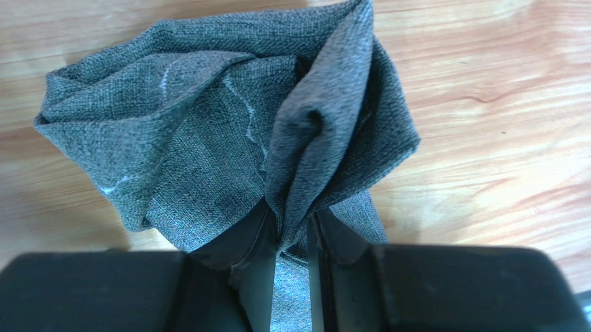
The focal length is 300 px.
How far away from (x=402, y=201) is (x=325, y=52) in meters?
0.12

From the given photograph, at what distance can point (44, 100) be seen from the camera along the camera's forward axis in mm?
105

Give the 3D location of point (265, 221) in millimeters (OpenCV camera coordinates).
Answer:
(-9, 20, 104)

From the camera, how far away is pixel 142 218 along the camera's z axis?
0.14 meters

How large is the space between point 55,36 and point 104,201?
0.242 feet

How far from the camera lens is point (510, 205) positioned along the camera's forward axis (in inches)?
8.32

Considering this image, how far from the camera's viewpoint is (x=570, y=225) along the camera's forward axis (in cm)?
24.2

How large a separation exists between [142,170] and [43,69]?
0.169 feet

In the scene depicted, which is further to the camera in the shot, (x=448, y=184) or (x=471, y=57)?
(x=448, y=184)

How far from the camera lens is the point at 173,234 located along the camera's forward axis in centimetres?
14.1

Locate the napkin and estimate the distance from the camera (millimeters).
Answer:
(208, 138), 126 millimeters

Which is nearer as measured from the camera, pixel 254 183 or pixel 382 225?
pixel 254 183

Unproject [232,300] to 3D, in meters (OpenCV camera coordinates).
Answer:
(-0.011, 0.025, 0.053)

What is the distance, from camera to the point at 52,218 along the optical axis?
0.14 m

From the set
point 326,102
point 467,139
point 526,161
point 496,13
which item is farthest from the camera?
point 526,161

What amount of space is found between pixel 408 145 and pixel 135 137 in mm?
94

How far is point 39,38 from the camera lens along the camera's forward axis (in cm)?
10.3

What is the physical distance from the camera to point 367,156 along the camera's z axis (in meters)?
0.11
